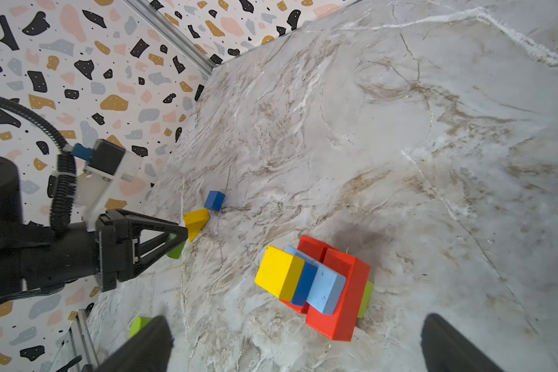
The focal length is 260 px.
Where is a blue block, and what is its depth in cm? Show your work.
Location: (329, 283)
Endpoints: (312, 284), (340, 295)
Apparent size = sqrt((340 - 312)^2 + (295 - 284)^2) = 30 px
Real size ≈ 2.2 cm
Distance = focal length * real size / apparent size = 260 * 2.2 / 30 = 19.1 cm
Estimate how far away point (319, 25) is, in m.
0.50
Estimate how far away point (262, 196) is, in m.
0.39
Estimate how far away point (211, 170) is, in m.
0.53
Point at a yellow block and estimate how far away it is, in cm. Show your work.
Location: (280, 270)
Endpoints: (260, 266), (298, 281)
Apparent size = sqrt((298 - 260)^2 + (281 - 266)^2) = 41 px
Real size ≈ 3.2 cm
Distance = focal length * real size / apparent size = 260 * 3.2 / 41 = 20.3 cm
